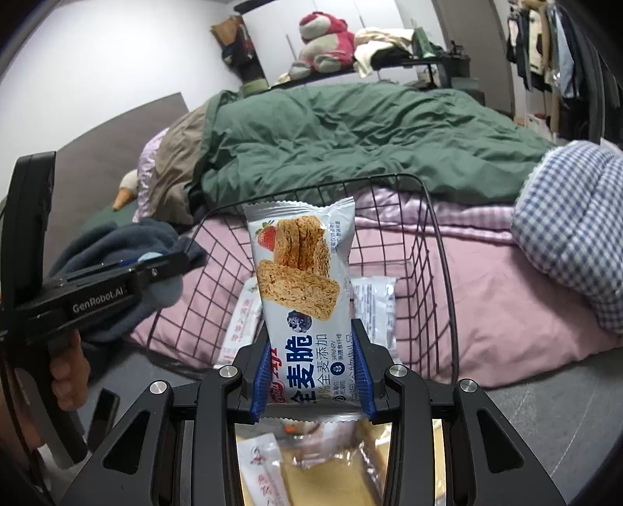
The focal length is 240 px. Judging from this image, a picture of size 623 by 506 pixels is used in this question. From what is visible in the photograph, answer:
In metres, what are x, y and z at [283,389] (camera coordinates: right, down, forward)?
(-0.012, 0.056, 0.094)

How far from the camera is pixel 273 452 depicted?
0.599 feet

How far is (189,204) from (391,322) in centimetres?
63.7

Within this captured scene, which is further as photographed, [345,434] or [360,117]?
[360,117]

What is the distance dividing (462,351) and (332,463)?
0.168 metres

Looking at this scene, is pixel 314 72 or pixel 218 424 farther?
pixel 314 72

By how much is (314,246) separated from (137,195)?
1.234 metres

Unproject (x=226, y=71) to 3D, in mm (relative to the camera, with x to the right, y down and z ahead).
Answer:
(-898, -2057, 1866)

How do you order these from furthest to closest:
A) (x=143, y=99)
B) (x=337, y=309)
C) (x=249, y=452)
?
(x=143, y=99) → (x=249, y=452) → (x=337, y=309)

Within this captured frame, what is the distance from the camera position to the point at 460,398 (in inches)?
2.23

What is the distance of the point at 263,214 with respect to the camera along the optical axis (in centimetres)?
11.7

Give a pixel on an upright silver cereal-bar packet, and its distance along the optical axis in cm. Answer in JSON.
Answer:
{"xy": [302, 279], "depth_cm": 10.3}

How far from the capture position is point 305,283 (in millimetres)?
102

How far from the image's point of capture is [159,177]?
654 mm

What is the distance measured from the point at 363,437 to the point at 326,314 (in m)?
0.160

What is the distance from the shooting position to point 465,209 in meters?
0.303

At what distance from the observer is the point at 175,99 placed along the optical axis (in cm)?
130.6

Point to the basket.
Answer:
(437,242)

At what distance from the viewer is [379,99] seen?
1.879 feet
